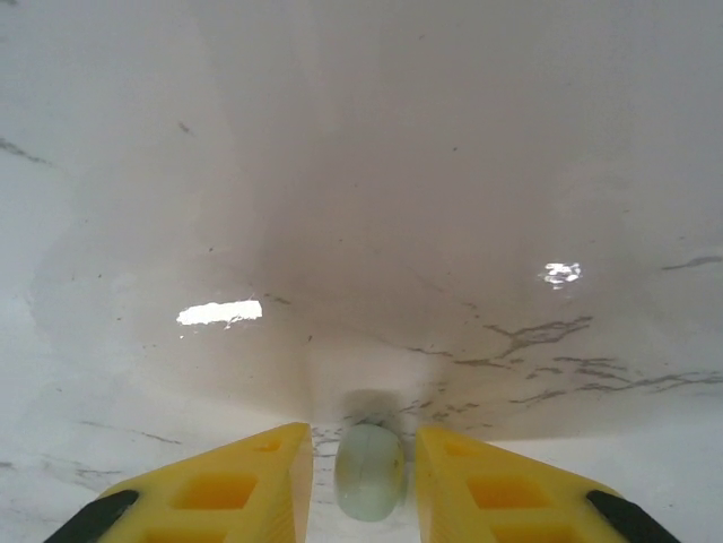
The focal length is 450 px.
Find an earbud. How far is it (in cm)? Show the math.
Position in the image: (369, 476)
Edges: (334, 472), (403, 472)
Span in the image = 403 - 334 = 69 px
Real span ≈ 1.5 cm
Distance = focal length · real span / span in the image = 450 · 1.5 / 69 = 9.8 cm
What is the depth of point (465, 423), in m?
0.094
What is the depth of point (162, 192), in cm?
7.6
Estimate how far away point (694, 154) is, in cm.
6.3
